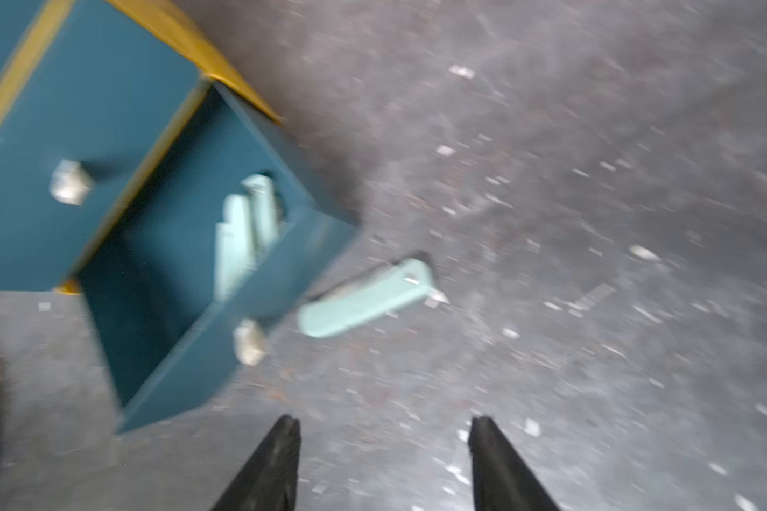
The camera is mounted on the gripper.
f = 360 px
Is the tool tip left of the bottom drawer near (166, 328)? Answer yes or no.
Answer:
No.
What planar nudge makes the fingers point straight at the teal drawer near (108, 86)?
Answer:
16 centimetres to the left and 6 centimetres up.
What forward distance along the approach axis separates the fingertips from the teal drawer near (108, 86)?
Answer:
Roughly 15 centimetres.
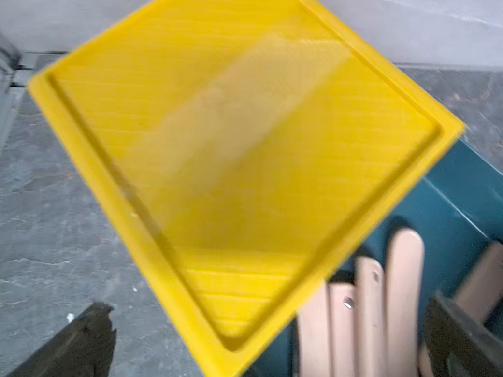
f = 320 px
Is the tool tip left of the beige knife near (407, 248)? Answer yes or no.
Answer:
Yes.
What forward distance along the approach axis separates the fingertips from the beige knife near (407, 248)?
Answer:
Roughly 10 centimetres.
